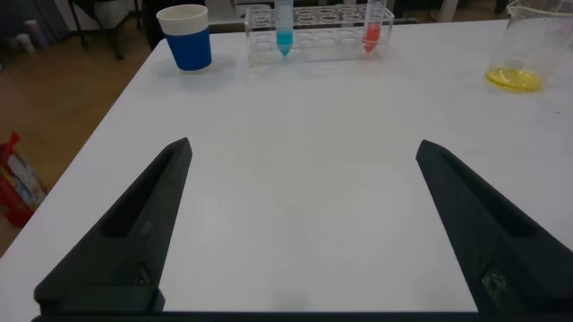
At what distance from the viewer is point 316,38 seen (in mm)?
512

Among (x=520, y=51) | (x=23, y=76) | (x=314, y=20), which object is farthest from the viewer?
(x=23, y=76)

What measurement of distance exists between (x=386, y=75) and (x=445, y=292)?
342 millimetres

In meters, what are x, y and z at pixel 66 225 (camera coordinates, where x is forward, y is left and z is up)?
(0.273, 0.205, -0.063)

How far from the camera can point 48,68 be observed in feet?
7.338

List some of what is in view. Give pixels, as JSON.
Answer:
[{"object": "beaker", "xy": [525, 49]}]

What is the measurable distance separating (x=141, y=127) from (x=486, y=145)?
16.94 inches

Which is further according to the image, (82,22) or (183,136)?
(82,22)

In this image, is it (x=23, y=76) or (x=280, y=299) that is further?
(x=23, y=76)

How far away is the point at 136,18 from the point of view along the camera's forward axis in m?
3.034

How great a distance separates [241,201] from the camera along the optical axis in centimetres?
28.8

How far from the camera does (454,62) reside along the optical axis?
0.490 m

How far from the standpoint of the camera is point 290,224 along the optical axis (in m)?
0.267

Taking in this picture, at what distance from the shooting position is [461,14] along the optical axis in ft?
8.975

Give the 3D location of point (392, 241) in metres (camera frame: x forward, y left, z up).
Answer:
(0.250, -0.096, -0.071)

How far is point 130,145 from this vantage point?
1.167ft

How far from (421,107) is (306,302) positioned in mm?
304

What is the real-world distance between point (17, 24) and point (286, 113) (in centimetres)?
329.4
